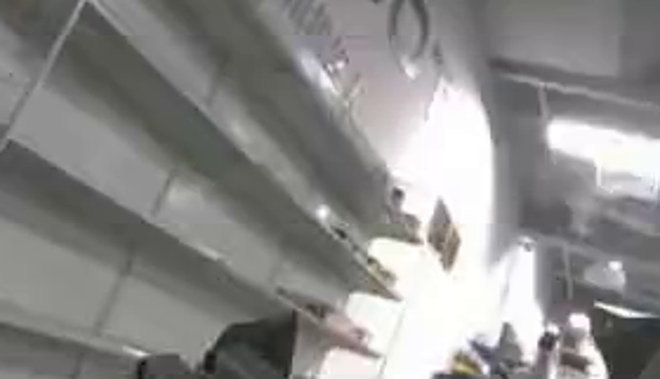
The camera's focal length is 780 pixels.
> depth of point (x=385, y=111)
[cm] Return JSON.
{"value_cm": 438}
> How far away does point (x=413, y=69) sit from the point where this was shot? [cm] Return JSON.
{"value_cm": 460}
> how far away is point (x=413, y=67) from the camera in this shot
[cm] Return JSON.
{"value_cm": 459}
